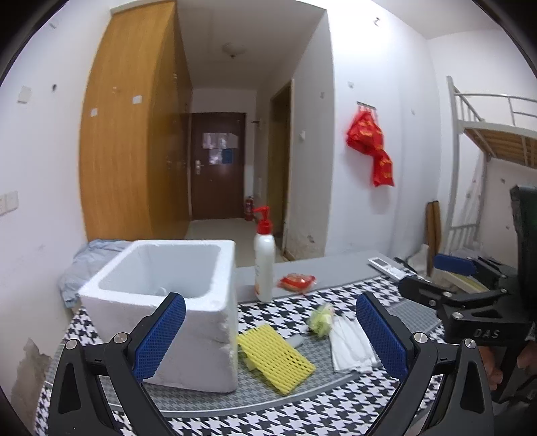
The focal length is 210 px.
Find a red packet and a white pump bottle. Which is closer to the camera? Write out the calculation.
Red packet: at (297, 282), depth: about 46.4 cm
White pump bottle: at (263, 265), depth: about 39.7 cm
Depths: 39.7 < 46.4
Answer: white pump bottle
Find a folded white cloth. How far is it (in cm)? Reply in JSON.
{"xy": [351, 349], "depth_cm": 27.8}
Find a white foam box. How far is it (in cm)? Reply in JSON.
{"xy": [196, 341], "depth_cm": 17.5}
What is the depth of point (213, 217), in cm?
386.6
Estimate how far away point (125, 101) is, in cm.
91.1
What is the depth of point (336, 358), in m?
0.269
